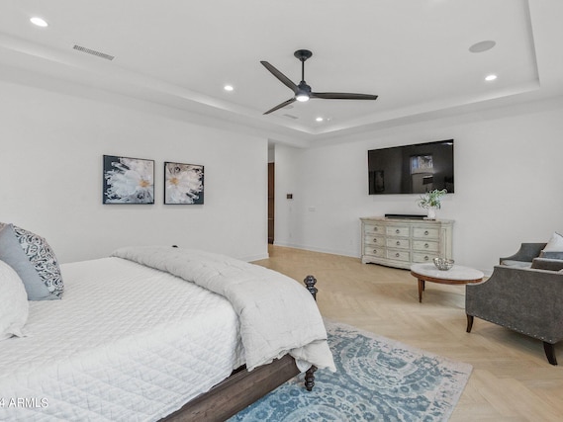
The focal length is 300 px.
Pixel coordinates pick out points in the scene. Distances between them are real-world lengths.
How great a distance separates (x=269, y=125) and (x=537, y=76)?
4.03 metres

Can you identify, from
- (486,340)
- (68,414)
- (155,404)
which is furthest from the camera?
(486,340)

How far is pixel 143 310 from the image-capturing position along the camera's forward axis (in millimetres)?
1458

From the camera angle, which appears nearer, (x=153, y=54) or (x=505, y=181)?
(x=153, y=54)

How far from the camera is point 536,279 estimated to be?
2134 mm

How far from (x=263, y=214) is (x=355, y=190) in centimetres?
204

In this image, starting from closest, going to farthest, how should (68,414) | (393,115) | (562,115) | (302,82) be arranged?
(68,414), (302,82), (562,115), (393,115)

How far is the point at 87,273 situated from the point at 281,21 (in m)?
2.64

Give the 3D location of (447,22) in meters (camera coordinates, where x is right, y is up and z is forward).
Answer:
(1.51, 1.72, 2.64)

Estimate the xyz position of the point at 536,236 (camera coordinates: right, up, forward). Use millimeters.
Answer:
(3727, -375, 4180)

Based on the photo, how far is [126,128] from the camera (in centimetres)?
434

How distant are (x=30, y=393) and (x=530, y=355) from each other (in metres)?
3.02

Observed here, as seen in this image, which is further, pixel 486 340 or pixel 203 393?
pixel 486 340

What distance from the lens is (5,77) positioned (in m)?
3.46

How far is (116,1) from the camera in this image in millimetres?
2513

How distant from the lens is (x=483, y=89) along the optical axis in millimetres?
4104

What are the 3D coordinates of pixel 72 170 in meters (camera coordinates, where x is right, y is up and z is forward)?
(-2.66, 0.52, 3.91)

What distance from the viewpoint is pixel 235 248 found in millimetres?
5698

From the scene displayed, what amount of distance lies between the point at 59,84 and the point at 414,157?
5.40 meters

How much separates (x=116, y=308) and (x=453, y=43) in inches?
146

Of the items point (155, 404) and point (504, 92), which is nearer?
point (155, 404)

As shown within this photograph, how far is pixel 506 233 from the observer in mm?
4449

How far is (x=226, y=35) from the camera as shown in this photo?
2952 millimetres
